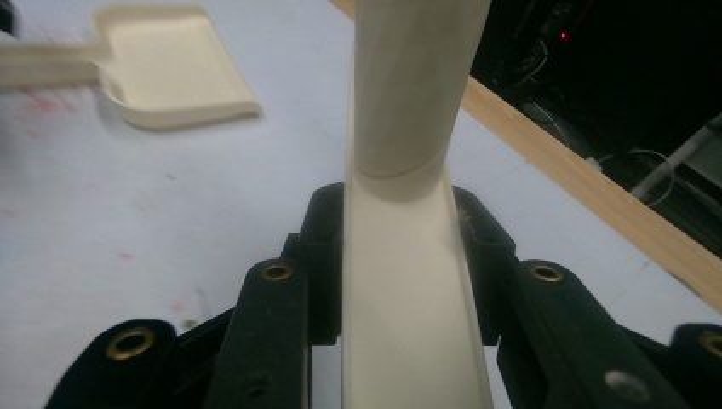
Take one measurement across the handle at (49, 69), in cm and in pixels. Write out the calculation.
Real size ≈ 2.8 cm
Edges: (49, 46), (49, 84)
Size in the image = 84 − 46 = 38 px
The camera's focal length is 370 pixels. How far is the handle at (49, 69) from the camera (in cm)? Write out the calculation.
Distance from the camera = focal length × real size ÷ size in the image = 370 × 2.8 ÷ 38 = 27.3 cm
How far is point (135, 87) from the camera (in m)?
0.294
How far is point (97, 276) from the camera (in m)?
0.192
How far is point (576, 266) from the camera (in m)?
0.263
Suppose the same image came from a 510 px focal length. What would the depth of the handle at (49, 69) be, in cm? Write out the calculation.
Distance from the camera = focal length × real size ÷ size in the image = 510 × 2.8 ÷ 38 = 37.6 cm
